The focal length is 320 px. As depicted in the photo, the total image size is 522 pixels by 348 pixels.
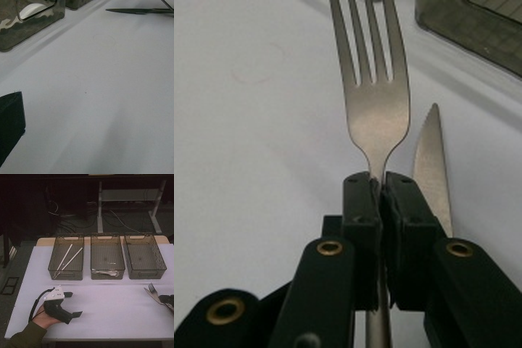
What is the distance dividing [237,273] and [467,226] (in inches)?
4.48

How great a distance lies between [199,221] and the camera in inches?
6.72

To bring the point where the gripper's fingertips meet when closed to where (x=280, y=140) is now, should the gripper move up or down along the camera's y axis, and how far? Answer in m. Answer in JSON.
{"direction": "up", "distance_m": 0.029}

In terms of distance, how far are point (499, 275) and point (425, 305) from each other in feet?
0.072

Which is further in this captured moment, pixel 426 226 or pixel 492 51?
pixel 492 51

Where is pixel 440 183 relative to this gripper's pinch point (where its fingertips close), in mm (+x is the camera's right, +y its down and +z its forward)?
(39, -4, 46)

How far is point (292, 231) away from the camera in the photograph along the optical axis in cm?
16.0

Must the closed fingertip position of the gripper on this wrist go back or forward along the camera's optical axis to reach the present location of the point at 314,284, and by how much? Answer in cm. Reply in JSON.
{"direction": "back", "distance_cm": 5.3}

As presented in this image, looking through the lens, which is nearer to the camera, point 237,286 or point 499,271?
point 499,271

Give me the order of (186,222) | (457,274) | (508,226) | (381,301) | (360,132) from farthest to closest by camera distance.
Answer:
(186,222) > (508,226) > (360,132) > (381,301) > (457,274)

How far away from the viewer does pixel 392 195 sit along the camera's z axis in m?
0.092

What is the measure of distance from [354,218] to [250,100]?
0.503ft

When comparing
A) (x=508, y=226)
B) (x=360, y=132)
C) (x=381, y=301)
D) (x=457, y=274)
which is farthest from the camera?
(x=508, y=226)

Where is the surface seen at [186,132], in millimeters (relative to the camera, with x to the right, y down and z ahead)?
(-104, -27, 200)

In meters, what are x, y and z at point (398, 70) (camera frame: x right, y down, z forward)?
(0.019, -0.039, 0.118)

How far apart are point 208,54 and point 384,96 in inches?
6.84

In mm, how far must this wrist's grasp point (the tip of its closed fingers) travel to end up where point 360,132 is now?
25

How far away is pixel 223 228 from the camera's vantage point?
16.6 centimetres

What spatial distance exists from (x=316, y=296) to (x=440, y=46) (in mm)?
188

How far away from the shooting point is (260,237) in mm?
161

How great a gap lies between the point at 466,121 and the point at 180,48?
0.215 metres

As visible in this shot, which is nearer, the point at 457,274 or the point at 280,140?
the point at 457,274

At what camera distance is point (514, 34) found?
16.7cm

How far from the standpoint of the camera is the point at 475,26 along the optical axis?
18.1cm

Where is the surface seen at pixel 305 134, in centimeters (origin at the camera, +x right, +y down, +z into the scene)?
(-2.5, -2.4, 18.6)

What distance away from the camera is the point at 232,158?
186mm

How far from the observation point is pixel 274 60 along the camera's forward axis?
0.714ft
